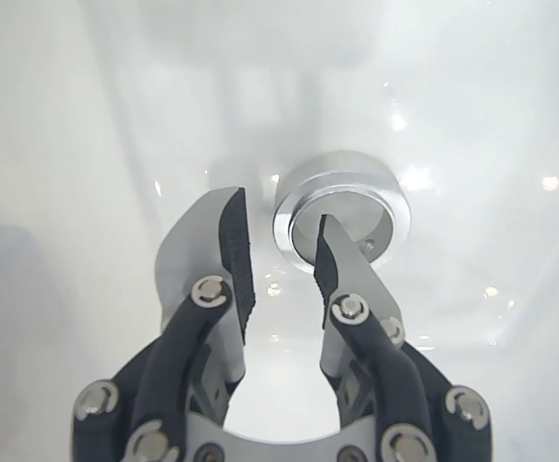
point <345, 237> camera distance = 0.115 metres
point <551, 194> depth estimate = 0.123 metres
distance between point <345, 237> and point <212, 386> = 0.062 metres
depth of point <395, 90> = 0.103 metres
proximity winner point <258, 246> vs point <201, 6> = point <201, 6>
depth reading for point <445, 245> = 0.139 metres
